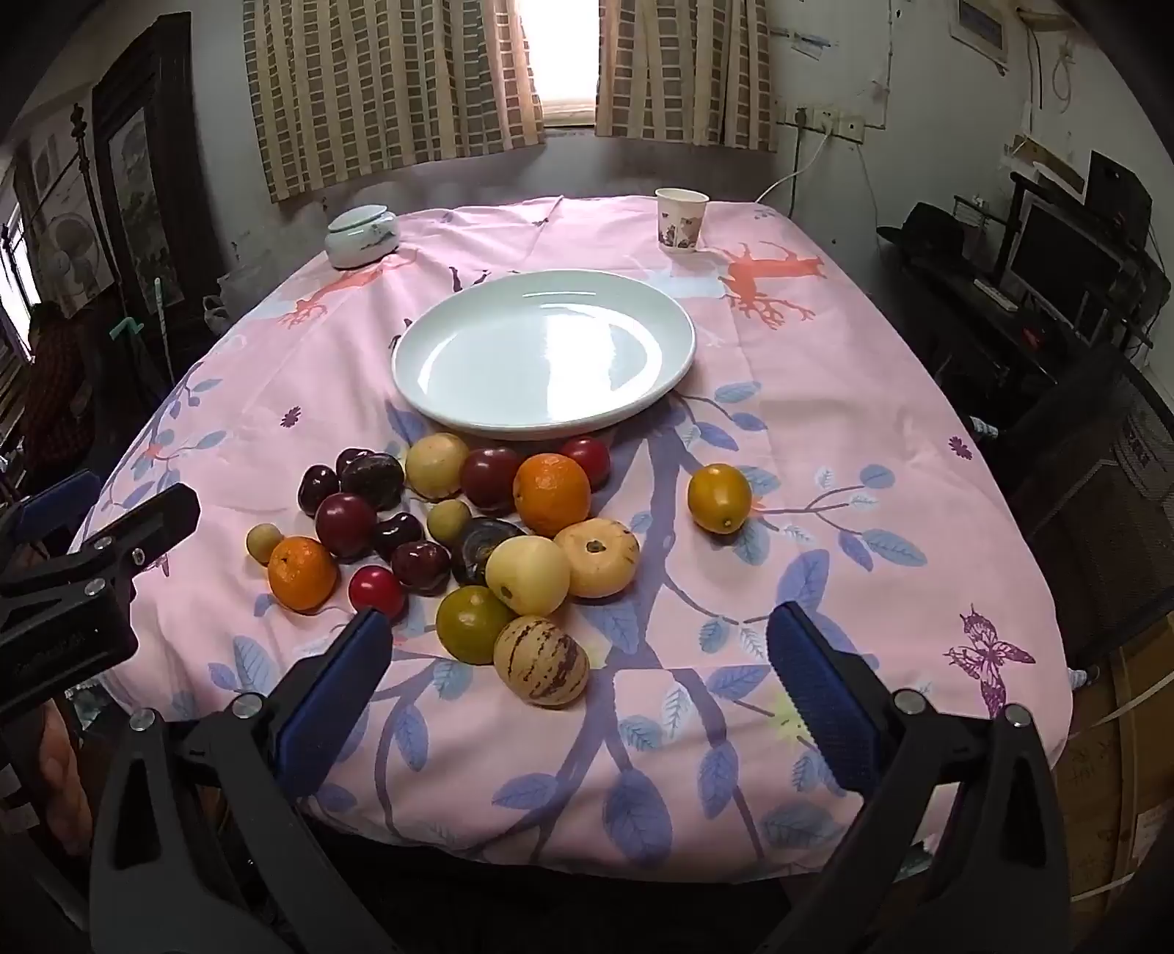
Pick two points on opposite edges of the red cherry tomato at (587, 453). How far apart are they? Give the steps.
Physical size ~ 3.1 cm
Edge pixels: (574, 439), (607, 476)
Apparent size = sqrt((607 - 574)**2 + (476 - 439)**2) = 50 px
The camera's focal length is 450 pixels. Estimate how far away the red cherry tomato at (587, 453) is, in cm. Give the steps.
Depth = focal length * physical size / apparent size = 450 * 3.1 / 50 = 27.9 cm
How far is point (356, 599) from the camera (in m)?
0.216
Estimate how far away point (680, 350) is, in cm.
34.6
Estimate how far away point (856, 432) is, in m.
0.299
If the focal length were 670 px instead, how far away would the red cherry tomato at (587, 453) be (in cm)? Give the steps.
Depth = focal length * physical size / apparent size = 670 * 3.1 / 50 = 41.5 cm
